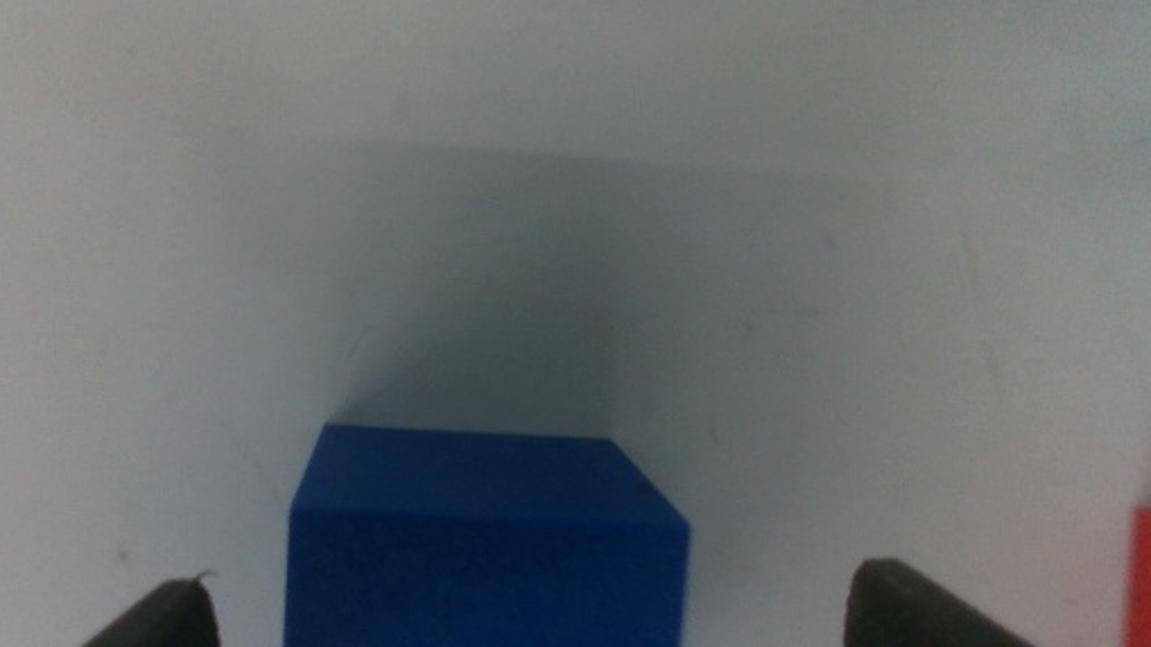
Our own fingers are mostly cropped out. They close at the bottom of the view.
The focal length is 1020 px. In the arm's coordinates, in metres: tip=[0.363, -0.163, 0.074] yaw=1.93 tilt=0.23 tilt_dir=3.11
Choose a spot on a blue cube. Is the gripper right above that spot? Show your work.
Blue cube: pixel (487, 548)
Going straight down, the gripper lands at: (539, 621)
Offset right in the picture: about -0.006 m
Offset up in the picture: about 0.010 m
Picture right, in the arm's axes = (cos(yaw), sin(yaw)) = (cos(1.93), sin(1.93)) = (-0.352, 0.936)
Picture up, in the arm's axes = (-sin(yaw), cos(yaw)) = (-0.936, -0.352)
Move = offset right * picture right + offset up * picture up = -0.006 * (-0.352, 0.936) + 0.010 * (-0.936, -0.352) = (-0.007, -0.009) m
New position = tip + move = (0.363, -0.163) + (-0.007, -0.009) = (0.356, -0.172) m
Length of the move = sqrt((-0.007)^2 + (-0.009)^2) = 0.011 m
Lined up (within 0.02 m)? 0.011 < 0.02, so yes
